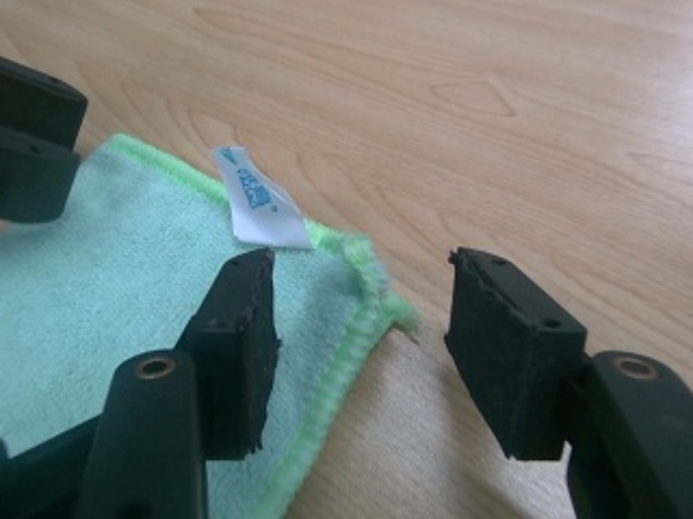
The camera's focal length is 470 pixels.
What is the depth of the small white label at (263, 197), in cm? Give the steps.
True size ≈ 1.5 cm
Endpoints: (231, 207), (285, 191)
Size in pixels = √((285 - 231)² + (207 - 191)²) = 56 px
Depth = focal length × true size / size in pixels = 470 × 1.5 / 56 = 12.6 cm
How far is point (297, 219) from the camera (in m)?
0.117
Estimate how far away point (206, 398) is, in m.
0.072
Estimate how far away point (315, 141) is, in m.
0.165
